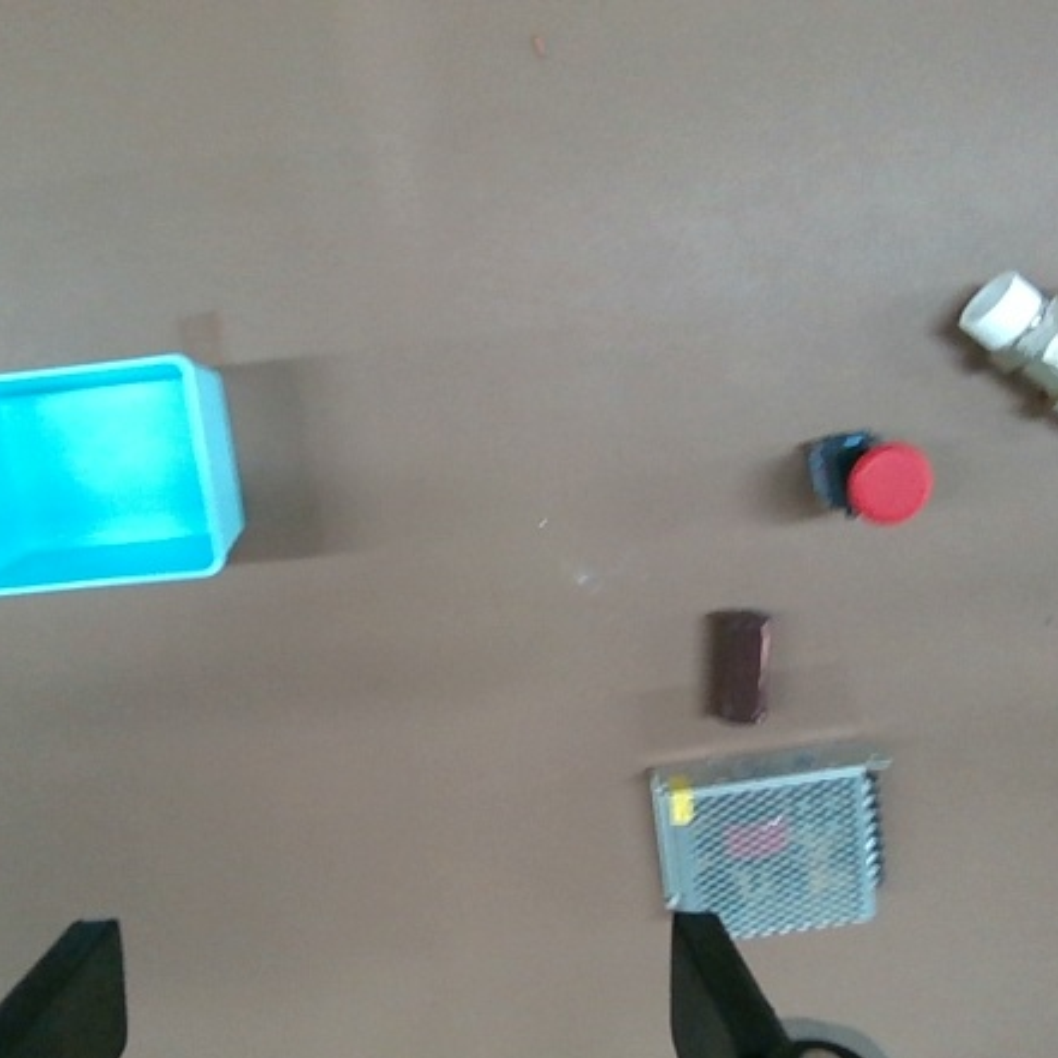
Estimate, in the real 3D scene, the distance from the blue bin at (65, 478) to the red button at (888, 481). No need to be exact. Use a full sentence.
Answer:
The actual distance between the blue bin at (65, 478) and the red button at (888, 481) is close to 43 cm.
depth from camera for the blue bin at (65, 478)
No need to be exact. Use a full sentence.
Answer:
From the viewpoint of this photo, the blue bin at (65, 478) is 52 cm away.
how wide the red button at (888, 481) is? No need to be exact. Use a full sentence.
Answer:
A gripper closing on the red button at (888, 481) needs an opening of about 4 cm.
What's the z-distance of the red button at (888, 481) from the camera? No need to be exact. Use a full sentence.
Answer:
From the lens, the red button at (888, 481) is about 44 cm away.
